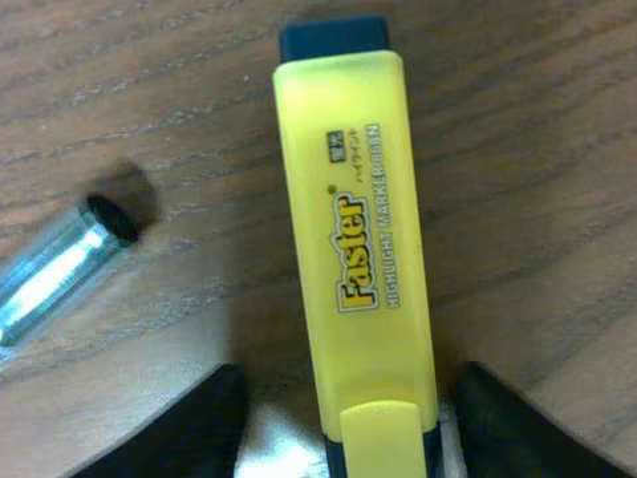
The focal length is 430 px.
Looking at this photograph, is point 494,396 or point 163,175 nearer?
point 494,396

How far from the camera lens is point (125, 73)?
0.323ft

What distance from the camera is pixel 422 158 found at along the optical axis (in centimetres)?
9.5

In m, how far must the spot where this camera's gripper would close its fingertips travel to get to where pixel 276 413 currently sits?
0.018

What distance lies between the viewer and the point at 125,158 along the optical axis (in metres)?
0.100

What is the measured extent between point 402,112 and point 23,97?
3.33 inches

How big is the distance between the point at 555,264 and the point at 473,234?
20mm

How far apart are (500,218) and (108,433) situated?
10.4 centimetres

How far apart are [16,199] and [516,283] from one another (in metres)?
0.116

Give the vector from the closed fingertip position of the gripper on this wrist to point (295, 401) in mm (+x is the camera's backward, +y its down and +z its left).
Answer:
(-5, 3, 11)

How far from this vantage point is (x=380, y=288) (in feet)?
0.271

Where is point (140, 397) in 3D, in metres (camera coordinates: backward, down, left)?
(-0.102, 0.037, 0.041)

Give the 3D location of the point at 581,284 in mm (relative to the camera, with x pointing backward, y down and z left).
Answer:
(-95, 11, -61)

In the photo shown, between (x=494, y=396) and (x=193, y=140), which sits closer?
(x=494, y=396)

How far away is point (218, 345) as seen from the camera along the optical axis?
3.96 inches

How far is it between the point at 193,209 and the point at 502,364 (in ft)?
0.261

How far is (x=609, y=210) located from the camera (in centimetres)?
9.4

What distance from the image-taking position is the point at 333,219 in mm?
82

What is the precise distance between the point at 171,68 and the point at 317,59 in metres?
0.036

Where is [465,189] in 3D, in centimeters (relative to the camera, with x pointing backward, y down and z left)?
(-9.5, -1.1, -3.3)

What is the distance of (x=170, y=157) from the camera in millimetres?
99

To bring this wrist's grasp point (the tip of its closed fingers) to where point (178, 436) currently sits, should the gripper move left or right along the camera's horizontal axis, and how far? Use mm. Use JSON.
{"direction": "left", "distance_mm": 27}

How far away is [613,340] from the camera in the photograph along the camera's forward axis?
0.313 feet
